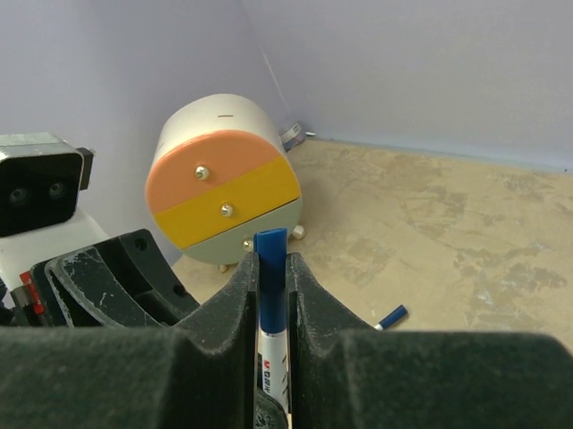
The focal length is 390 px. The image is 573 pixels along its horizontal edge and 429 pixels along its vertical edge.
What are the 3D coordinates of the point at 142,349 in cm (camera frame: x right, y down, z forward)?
(-1.3, 1.2, 3.3)

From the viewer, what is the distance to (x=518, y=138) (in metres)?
0.605

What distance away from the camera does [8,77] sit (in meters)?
0.561

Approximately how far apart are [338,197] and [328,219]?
59mm

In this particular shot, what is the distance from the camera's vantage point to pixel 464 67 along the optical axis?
1.929 feet

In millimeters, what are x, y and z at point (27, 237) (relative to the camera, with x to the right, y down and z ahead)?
(-123, 11, 179)

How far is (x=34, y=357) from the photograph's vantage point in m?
0.032

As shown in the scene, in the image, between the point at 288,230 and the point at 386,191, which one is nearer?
the point at 288,230

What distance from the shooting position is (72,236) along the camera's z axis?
7.69 inches

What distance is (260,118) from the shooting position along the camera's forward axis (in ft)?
2.069

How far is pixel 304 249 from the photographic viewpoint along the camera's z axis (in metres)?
0.660

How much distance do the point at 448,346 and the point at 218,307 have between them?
0.065 meters

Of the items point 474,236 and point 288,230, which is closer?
point 474,236

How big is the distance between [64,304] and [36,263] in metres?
0.029

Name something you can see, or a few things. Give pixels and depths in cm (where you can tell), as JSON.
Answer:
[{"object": "white barrel", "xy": [272, 357]}, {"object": "drum", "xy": [226, 179], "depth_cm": 57.0}, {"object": "dark blue cap", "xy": [272, 278], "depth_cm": 13.6}]

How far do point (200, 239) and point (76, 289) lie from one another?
1.530 ft

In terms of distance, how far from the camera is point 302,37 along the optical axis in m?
0.757

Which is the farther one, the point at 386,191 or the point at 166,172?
the point at 386,191
